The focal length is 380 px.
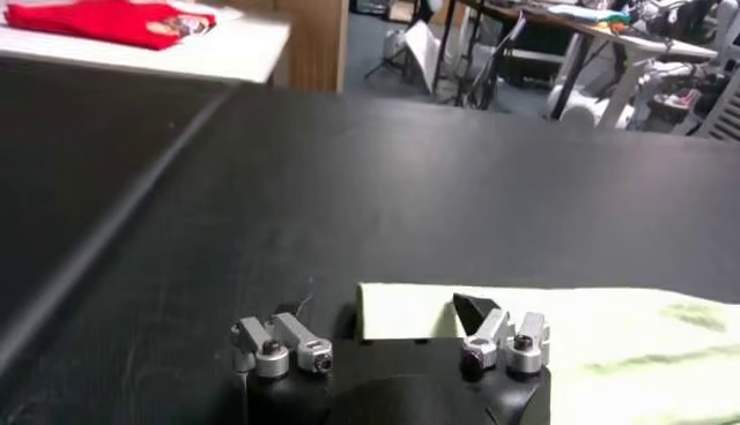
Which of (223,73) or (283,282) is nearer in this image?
(283,282)

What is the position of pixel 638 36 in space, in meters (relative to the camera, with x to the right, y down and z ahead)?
(1.047, -0.693, 1.468)

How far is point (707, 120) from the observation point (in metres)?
1.374

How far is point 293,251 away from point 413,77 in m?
3.312

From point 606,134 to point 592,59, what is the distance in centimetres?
298.1

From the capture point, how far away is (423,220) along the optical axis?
327 mm

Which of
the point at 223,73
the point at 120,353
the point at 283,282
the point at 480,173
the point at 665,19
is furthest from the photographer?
the point at 665,19

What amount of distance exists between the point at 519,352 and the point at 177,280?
0.660 feet

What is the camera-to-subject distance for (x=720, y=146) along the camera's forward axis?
583 mm

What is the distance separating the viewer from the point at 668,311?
0.246 metres

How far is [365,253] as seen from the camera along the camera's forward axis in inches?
11.07

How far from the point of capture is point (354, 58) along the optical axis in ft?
11.916

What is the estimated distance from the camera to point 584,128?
22.40 inches

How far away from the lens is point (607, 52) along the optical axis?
2.895 metres

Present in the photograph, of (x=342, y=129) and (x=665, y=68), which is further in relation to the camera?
(x=665, y=68)

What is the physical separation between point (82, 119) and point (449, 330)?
0.415 meters

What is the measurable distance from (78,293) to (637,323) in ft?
1.109

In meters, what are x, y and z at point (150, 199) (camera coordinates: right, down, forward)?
(-0.175, -0.012, 0.300)

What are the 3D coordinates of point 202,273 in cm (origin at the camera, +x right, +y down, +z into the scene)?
(-10.9, 3.8, 24.5)

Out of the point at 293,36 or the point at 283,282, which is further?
the point at 293,36

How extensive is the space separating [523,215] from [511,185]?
0.176ft

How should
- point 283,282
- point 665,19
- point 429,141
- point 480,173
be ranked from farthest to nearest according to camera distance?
point 665,19, point 429,141, point 480,173, point 283,282

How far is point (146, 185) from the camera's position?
313 millimetres
